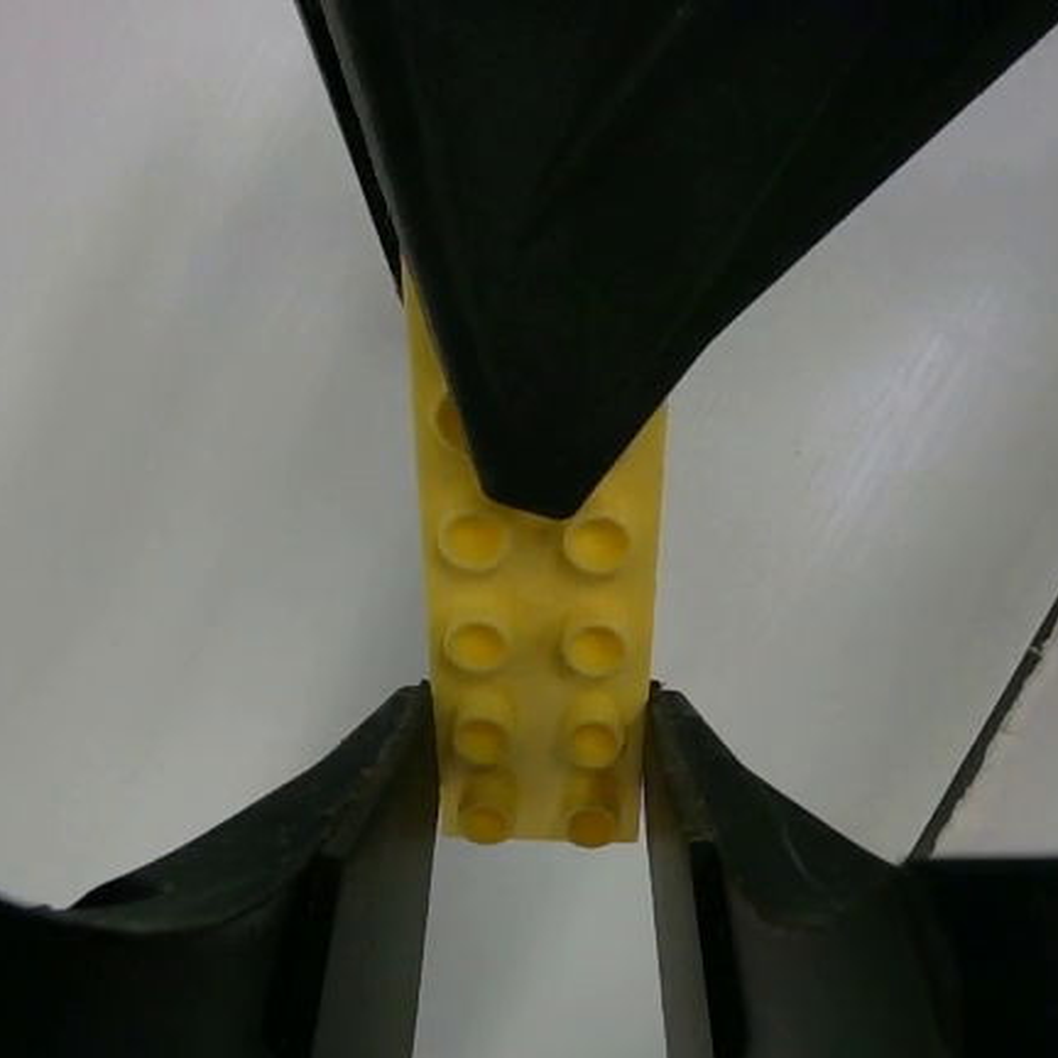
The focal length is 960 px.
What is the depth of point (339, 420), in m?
0.345
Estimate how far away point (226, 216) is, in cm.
33.1
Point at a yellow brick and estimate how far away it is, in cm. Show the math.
Pixel: (540, 606)
Opposite edges: (424, 572), (654, 556)
Apparent span = √((654 − 424)² + (572 − 556)²) = 231 px
True span ≈ 3.0 cm
Distance = focal length × true span / apparent span = 960 × 3.0 / 231 = 12.5 cm
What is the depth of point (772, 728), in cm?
38.0
